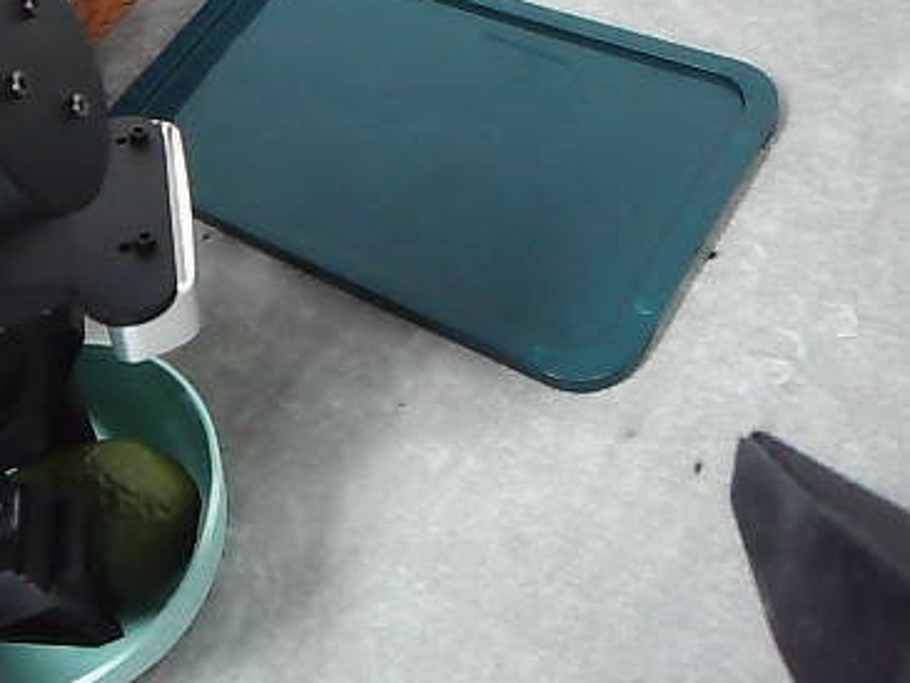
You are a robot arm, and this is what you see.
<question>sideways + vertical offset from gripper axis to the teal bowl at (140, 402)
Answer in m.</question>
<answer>Left: 0.062 m / down: 0.132 m.</answer>
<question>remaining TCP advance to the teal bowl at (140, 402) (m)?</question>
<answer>0.230 m.</answer>
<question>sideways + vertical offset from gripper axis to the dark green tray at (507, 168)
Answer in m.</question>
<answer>Right: 0.077 m / down: 0.081 m.</answer>
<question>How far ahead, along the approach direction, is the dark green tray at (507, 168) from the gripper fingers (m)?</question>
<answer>0.329 m.</answer>
